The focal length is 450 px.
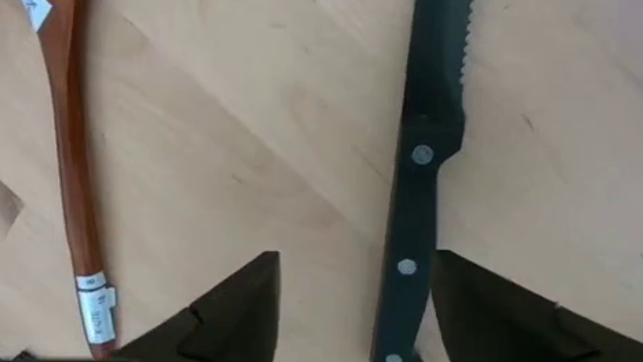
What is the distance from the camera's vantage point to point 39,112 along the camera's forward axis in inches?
7.02

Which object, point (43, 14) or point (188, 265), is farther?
point (188, 265)

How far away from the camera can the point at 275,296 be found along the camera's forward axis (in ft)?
0.31

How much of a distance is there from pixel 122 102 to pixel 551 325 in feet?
0.53

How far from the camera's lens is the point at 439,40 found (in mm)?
139

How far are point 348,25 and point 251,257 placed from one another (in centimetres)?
9.6

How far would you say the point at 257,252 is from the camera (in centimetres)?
17.8

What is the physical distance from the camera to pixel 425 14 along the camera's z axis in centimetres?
13.7

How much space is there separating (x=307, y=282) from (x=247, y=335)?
10.7 centimetres

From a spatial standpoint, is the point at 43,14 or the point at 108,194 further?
the point at 108,194

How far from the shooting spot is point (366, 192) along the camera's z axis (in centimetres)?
16.2

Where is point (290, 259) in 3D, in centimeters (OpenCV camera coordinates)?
(-1.2, 3.1, 17.6)

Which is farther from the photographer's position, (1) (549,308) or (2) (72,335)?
(2) (72,335)

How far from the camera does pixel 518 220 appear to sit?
0.505 ft

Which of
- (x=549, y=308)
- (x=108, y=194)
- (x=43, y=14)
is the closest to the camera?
(x=549, y=308)

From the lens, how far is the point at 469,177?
15.3cm

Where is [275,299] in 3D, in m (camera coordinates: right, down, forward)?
(-0.010, 0.025, 0.093)

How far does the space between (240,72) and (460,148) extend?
3.14 inches

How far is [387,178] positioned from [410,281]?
3.9cm

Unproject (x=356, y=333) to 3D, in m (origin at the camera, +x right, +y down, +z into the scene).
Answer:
(0.014, 0.062, 0.180)

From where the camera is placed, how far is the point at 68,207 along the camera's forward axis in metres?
0.18

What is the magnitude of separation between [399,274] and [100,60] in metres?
0.14

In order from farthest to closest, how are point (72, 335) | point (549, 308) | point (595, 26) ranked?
point (72, 335) > point (595, 26) > point (549, 308)
